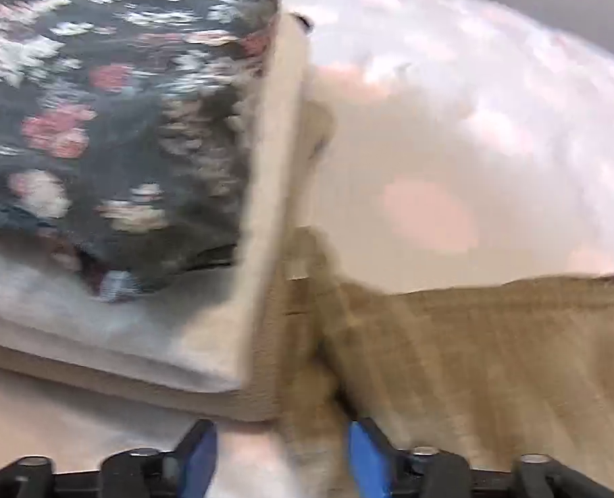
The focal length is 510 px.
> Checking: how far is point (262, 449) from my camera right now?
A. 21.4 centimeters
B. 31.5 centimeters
A. 21.4 centimeters
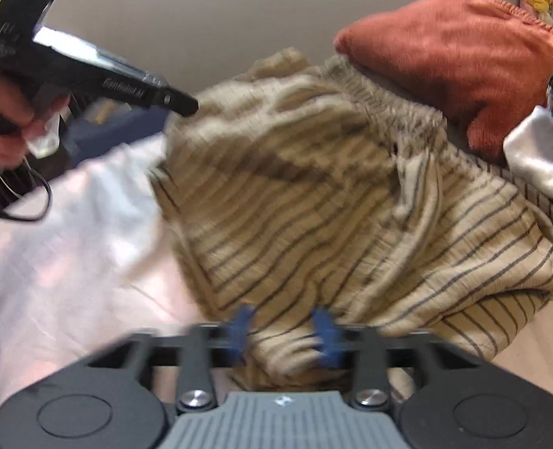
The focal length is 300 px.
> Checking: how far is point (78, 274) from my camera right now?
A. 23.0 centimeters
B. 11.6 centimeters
A. 23.0 centimeters
